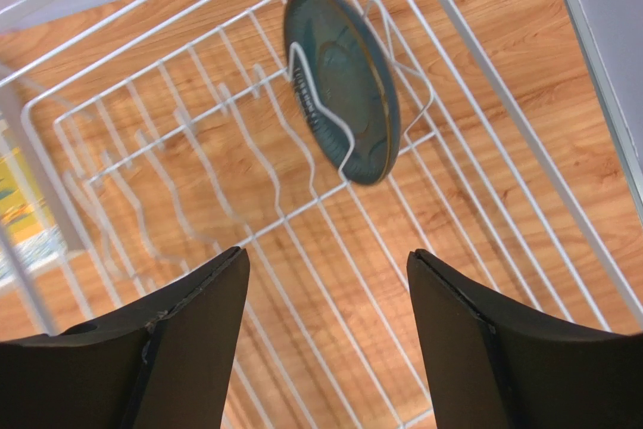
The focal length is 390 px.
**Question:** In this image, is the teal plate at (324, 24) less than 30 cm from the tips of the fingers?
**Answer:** yep

